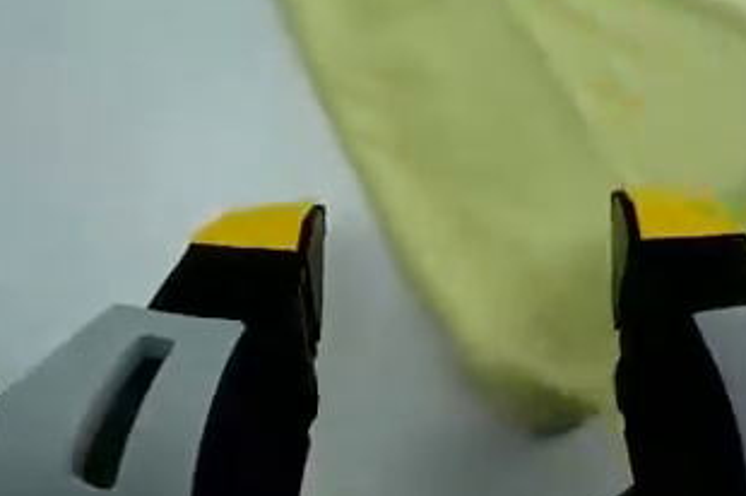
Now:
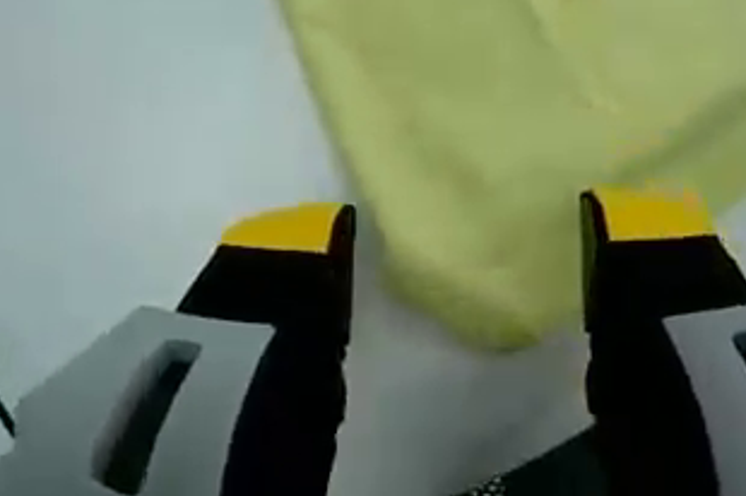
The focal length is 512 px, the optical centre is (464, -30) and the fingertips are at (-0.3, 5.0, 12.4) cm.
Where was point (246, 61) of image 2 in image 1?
[281, 155]
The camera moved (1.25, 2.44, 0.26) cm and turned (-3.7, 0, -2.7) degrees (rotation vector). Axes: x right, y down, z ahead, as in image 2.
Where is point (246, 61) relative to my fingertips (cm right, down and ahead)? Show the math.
In image 1: (281, 155)
Lens distortion: too large to triangulate
Depth by eye ~ 13.8 cm
Right of the camera ~ -6.4 cm
Down from the camera ~ 2.6 cm
From the fingertips = (right, down, depth) - fingertips = (-6.4, 2.6, 13.8) - (-0.3, 5.0, 12.4) = (-6.1, -2.4, 1.4) cm
Would the fingertips close on that exact spot? no
